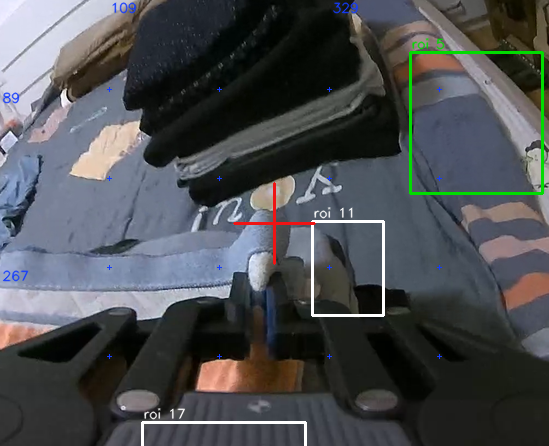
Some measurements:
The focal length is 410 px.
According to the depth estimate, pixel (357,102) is 16.8 inches from the camera.
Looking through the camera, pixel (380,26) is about 25.2 inches away.
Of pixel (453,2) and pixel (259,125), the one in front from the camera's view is pixel (259,125).
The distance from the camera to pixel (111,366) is 2.9 inches.
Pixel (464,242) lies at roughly 12.4 inches from the camera.
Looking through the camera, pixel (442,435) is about 2.0 inches away.
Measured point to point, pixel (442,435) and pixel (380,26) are 28.2 inches apart.
